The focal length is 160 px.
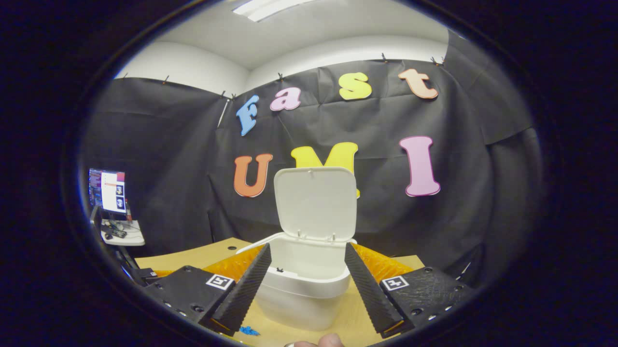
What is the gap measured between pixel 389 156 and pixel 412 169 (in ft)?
0.40

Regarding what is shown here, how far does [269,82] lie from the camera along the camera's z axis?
39.61 inches

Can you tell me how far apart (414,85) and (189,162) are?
158.6 centimetres

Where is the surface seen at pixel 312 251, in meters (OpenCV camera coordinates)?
(0.003, 0.206, 0.353)

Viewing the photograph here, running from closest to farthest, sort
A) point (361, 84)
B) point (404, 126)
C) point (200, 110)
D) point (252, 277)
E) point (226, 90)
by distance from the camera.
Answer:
point (252, 277)
point (404, 126)
point (361, 84)
point (200, 110)
point (226, 90)

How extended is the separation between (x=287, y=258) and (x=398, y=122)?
2.524 feet

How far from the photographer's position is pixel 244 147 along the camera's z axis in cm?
97.7

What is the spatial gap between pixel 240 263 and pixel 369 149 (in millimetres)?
689

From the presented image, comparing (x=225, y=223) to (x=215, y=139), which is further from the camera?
(x=215, y=139)

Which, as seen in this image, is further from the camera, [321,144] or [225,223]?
[225,223]

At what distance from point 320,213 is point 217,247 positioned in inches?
30.92

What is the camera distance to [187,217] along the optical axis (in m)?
0.84

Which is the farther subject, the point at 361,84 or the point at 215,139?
the point at 215,139

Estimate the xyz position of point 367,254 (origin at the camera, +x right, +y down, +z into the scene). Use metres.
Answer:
(0.049, 0.073, 0.113)

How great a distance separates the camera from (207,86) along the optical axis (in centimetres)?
109.0

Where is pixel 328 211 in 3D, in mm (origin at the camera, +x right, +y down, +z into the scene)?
(39, 81, 341)

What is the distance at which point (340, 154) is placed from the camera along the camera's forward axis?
2.327 ft

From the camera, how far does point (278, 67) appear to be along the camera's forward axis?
1.30m

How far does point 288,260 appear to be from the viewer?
372 mm

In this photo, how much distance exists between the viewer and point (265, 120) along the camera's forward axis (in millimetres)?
934

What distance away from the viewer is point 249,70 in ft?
5.26

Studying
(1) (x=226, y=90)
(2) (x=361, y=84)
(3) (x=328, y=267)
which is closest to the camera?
(3) (x=328, y=267)

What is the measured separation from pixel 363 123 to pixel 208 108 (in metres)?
1.29
